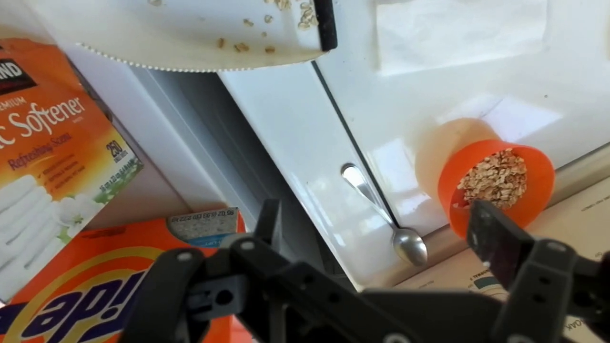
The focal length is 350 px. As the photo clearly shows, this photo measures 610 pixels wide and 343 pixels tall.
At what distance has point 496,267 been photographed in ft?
0.451

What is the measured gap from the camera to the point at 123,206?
0.372 m

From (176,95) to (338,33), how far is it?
172 millimetres

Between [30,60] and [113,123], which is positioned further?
[113,123]

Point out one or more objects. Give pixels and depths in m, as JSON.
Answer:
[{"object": "dustpan", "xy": [180, 33], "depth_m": 0.305}, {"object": "Tide box", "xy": [128, 285], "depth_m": 0.288}, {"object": "white paper sheet", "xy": [462, 33], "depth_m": 0.341}, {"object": "spoon", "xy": [409, 243], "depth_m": 0.427}, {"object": "fabric softener box", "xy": [57, 147], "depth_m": 0.254}, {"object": "orange bowl", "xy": [540, 186], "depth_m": 0.397}]

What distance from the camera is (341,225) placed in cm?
41.6

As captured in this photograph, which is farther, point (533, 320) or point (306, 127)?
point (306, 127)

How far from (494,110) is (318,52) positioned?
0.205m

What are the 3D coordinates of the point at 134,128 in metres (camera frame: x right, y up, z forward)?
(-0.169, 0.043, 0.340)

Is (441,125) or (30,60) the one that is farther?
(441,125)

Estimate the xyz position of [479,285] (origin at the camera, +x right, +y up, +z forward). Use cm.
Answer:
(19.8, -13.1, 40.5)

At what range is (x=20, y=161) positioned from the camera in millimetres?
222

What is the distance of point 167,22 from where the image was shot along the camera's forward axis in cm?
30.2

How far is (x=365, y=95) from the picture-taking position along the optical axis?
355 mm

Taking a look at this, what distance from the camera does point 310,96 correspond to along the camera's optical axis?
35.0 cm

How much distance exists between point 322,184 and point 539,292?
1.008 feet

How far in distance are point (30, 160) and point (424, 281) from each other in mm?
416

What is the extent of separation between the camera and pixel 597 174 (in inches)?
16.37
